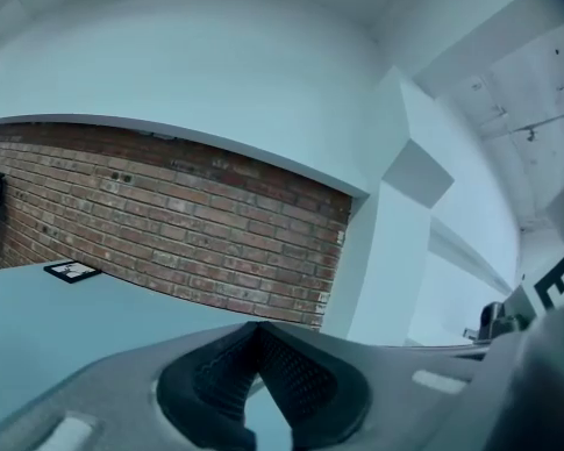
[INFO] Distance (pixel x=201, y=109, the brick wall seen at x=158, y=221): 49 centimeters
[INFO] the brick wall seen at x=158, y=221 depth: 63 centimeters
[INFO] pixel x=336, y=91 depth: 80 centimeters
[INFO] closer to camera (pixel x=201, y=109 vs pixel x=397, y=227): pixel x=201, y=109
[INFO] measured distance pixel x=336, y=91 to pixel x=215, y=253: 101 centimeters
